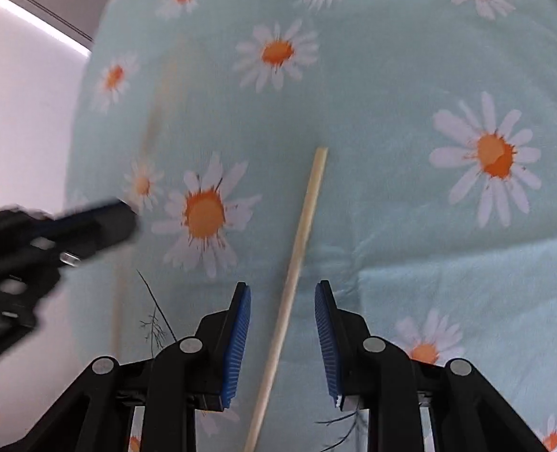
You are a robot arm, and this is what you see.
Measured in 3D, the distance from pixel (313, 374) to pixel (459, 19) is 22.0 centimeters.
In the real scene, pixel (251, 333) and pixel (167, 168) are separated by 10.8 centimeters, point to point.
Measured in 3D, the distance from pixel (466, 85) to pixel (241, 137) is 12.7 centimeters.
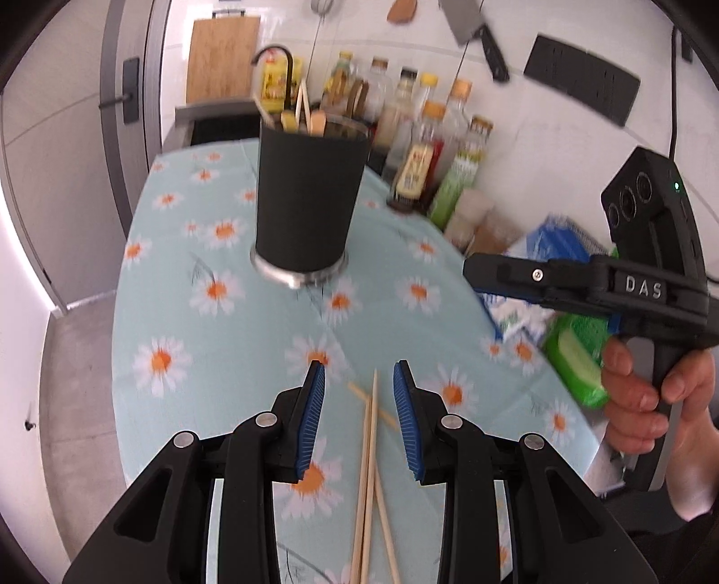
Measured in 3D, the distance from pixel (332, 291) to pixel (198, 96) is 102.0 centimeters.
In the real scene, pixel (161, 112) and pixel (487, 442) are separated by 126.1 centimeters, point to point.
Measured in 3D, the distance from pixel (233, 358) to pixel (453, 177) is 39.3 centimeters.
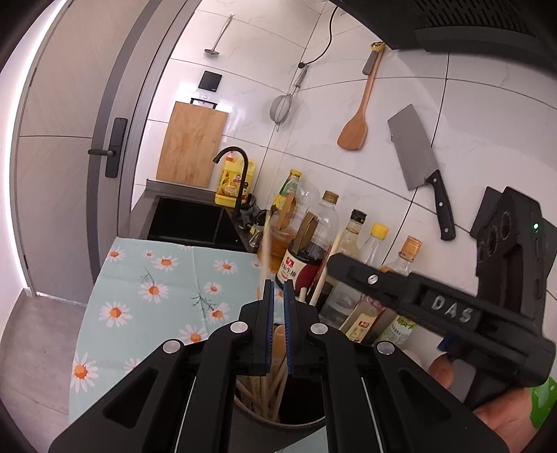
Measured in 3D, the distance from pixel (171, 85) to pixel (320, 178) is 76.5 centimeters.
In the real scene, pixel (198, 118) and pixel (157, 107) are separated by 20.8 centimeters, point to point.
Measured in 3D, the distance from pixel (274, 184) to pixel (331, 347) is 84.7 centimeters.
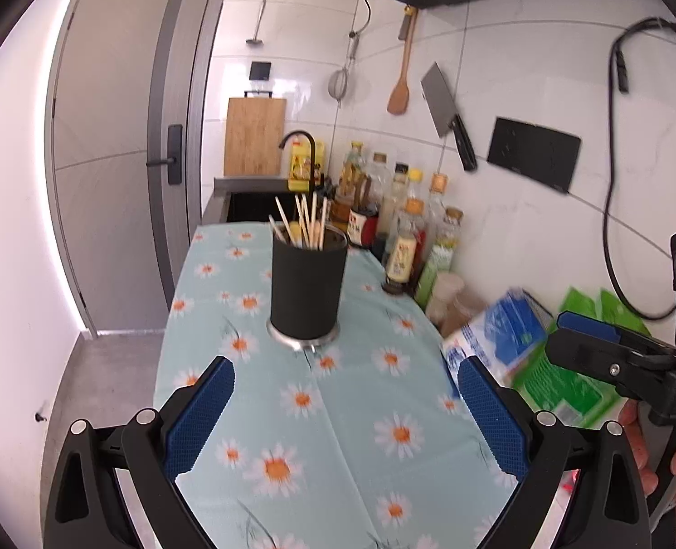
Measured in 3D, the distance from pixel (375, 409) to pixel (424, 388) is 8.6 centimeters.
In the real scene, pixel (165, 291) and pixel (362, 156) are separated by 123.5 centimeters, point to point.
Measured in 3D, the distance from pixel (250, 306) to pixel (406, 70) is 71.8 centimeters.
